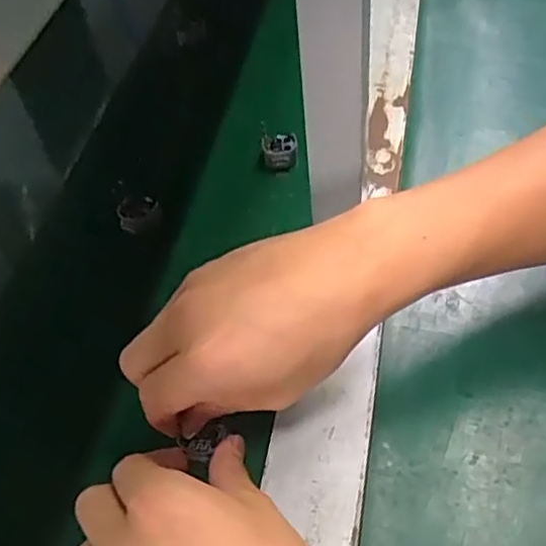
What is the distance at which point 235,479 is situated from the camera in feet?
0.96

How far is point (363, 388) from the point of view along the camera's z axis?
0.34 metres

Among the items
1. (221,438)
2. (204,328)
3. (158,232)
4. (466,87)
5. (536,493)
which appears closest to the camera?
(204,328)

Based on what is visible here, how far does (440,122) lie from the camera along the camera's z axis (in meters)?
0.48

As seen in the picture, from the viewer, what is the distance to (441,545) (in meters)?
0.29

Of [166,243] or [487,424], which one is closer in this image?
[487,424]

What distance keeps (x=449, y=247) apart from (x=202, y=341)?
111 millimetres

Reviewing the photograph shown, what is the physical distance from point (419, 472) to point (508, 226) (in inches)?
4.89

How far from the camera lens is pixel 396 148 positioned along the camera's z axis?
1.519ft

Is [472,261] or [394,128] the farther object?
[394,128]

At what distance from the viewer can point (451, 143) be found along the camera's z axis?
46.6 centimetres

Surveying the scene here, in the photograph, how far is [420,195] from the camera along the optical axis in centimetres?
29.6

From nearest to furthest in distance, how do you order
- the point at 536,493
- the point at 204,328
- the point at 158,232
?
the point at 204,328
the point at 536,493
the point at 158,232

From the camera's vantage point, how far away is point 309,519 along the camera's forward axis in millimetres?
299

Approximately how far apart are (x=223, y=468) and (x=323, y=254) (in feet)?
0.36

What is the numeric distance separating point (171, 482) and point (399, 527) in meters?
0.11

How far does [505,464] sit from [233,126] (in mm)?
293

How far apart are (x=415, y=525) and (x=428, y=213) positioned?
142 mm

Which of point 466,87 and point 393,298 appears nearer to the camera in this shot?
point 393,298

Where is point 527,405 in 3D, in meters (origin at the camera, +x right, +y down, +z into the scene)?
(0.129, 0.068, 0.323)

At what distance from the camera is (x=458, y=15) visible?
58.5 centimetres

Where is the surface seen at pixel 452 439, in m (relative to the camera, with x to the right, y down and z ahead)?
(0.089, 0.083, 0.317)

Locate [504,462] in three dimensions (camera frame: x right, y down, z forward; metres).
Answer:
(0.112, 0.092, 0.307)
